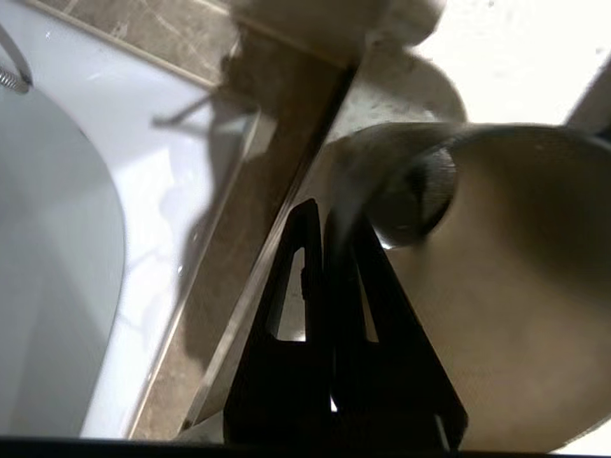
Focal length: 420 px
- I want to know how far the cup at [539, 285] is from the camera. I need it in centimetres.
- 14.7 cm
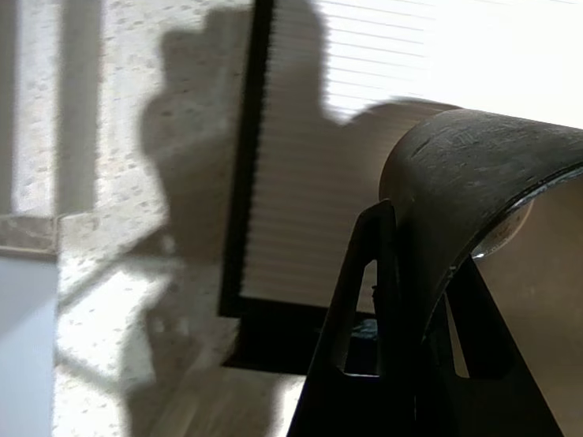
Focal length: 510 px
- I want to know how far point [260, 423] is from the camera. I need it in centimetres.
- 29.2 cm
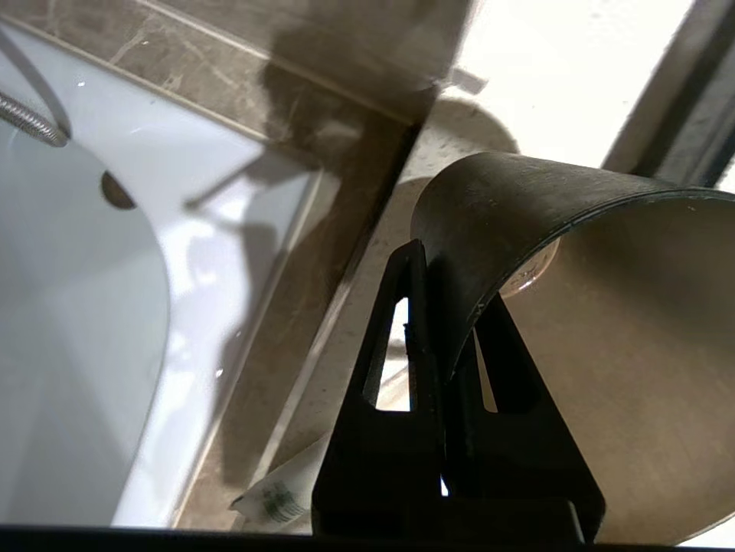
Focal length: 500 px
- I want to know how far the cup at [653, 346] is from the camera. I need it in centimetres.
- 15.1 cm
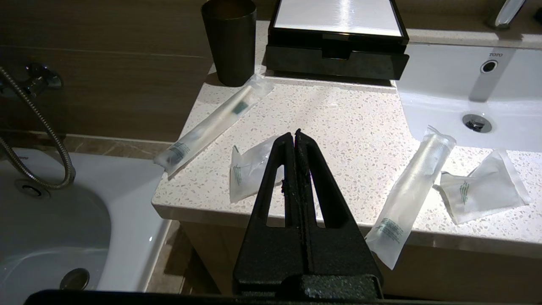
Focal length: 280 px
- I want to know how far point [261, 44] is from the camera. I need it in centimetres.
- 52.6 cm
